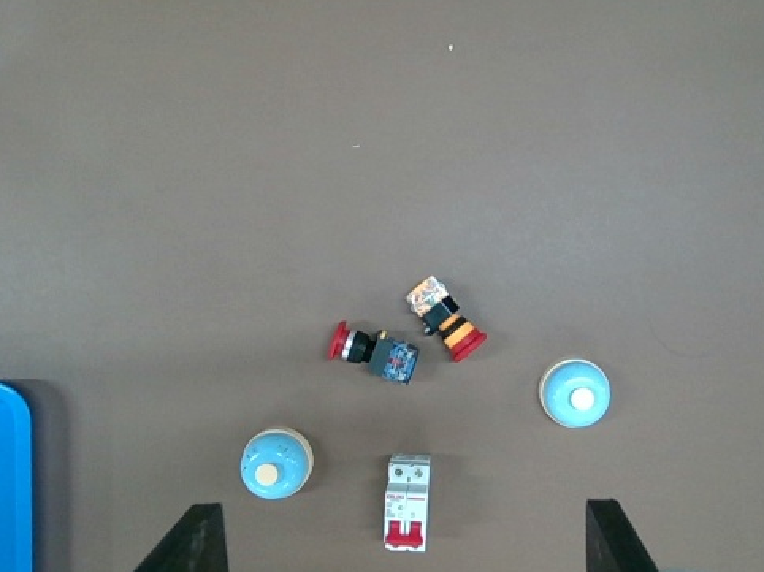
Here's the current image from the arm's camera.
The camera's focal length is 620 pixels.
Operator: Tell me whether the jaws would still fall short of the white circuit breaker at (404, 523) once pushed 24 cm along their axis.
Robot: yep
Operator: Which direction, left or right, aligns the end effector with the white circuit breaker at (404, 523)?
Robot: left
